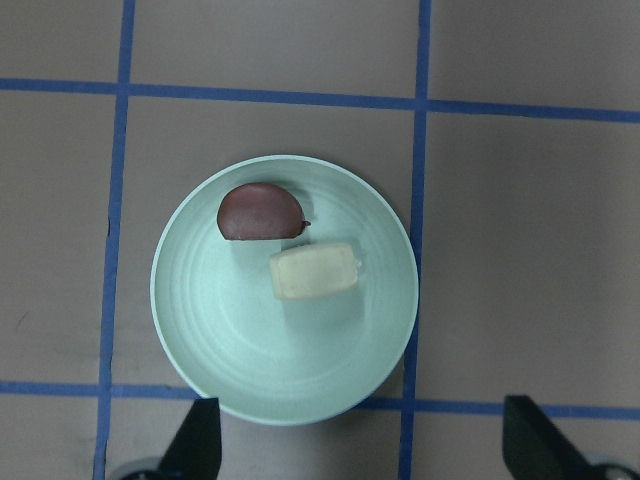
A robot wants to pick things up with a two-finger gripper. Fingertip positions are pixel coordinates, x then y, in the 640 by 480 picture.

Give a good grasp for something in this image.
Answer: [[310, 230], [318, 307]]

